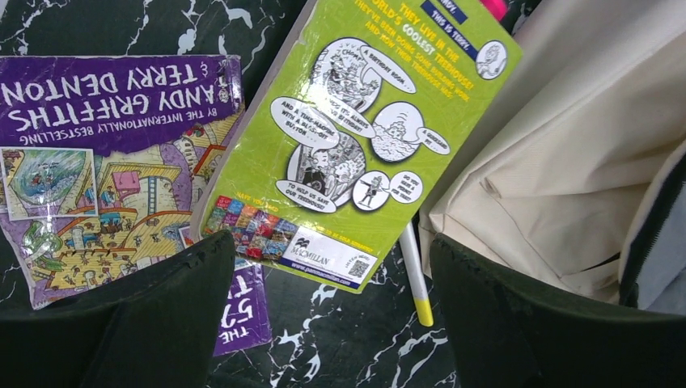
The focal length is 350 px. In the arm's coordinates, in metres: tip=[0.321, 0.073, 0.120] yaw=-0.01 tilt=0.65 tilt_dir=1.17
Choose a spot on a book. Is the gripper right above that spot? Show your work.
Book: pixel (391, 69)
Spot straight below the gripper: (303, 199)
Error right in the image ≈ 0.052 m
Error up in the image ≈ 0.074 m
Image right, in the arm's axes = (cos(yaw), sin(yaw)) = (cos(-0.01), sin(-0.01)) = (1.000, -0.010)
Image up, in the arm's axes = (-sin(yaw), cos(yaw)) = (0.010, 1.000)
Move = error right * image right + error up * image up = 0.052 * (1.000, -0.010) + 0.074 * (0.010, 1.000) = (0.053, 0.073) m
Goal = tip + move = (0.321, 0.073) + (0.053, 0.073) = (0.374, 0.146) m
Length of the move = sqrt(0.053^2 + 0.073^2) = 0.090 m
Lined up (within 0.02 m)? 0.090 >= 0.02, so no
